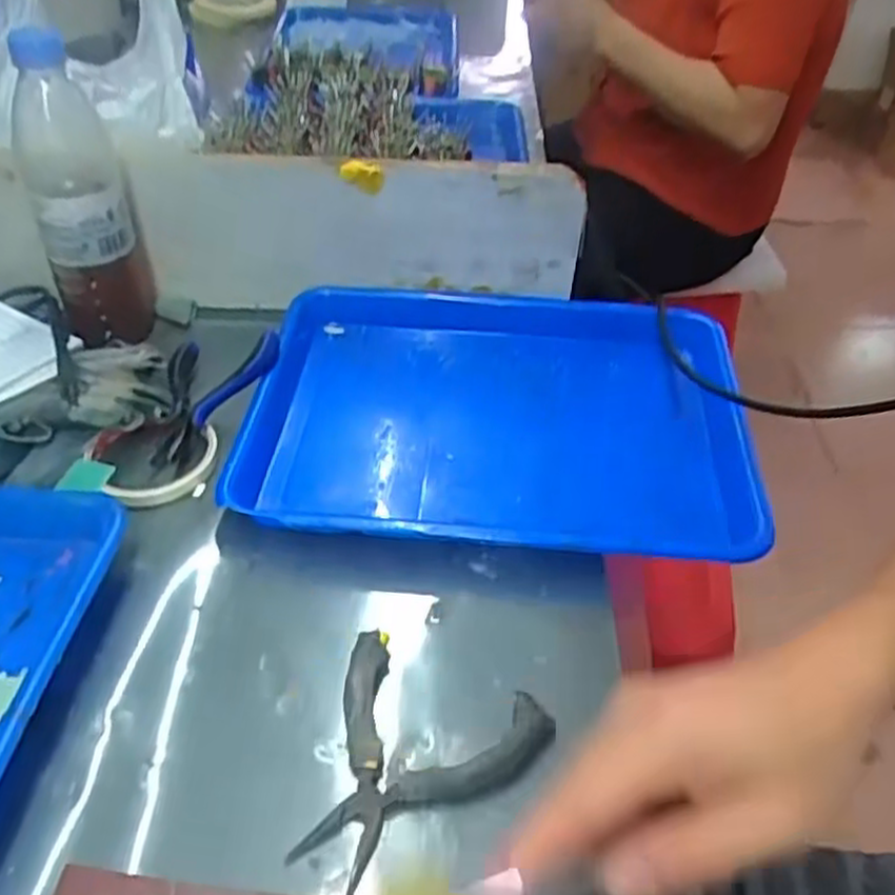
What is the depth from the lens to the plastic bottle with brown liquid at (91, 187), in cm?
57.8
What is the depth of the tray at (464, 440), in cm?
57.0
